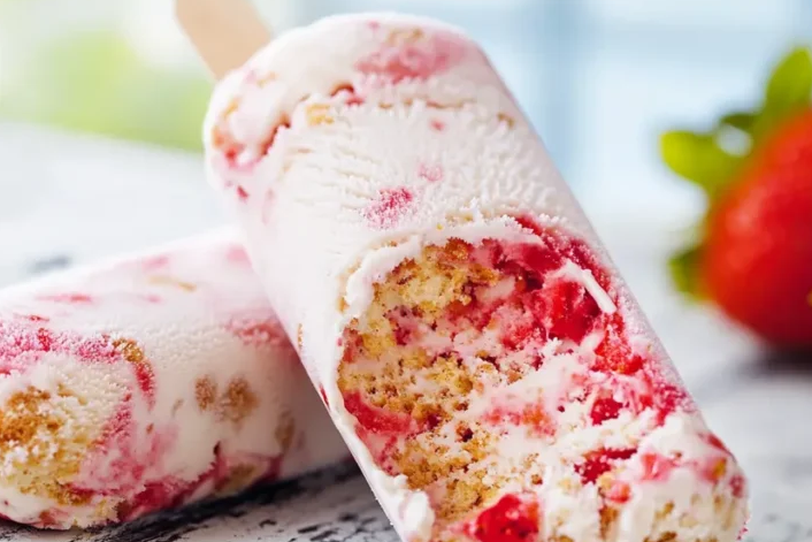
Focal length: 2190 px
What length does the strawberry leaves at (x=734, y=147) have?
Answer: 44 millimetres
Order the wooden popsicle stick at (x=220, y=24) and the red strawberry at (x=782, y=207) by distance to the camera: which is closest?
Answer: the wooden popsicle stick
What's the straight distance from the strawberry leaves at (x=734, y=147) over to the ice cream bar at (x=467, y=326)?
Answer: 118 millimetres
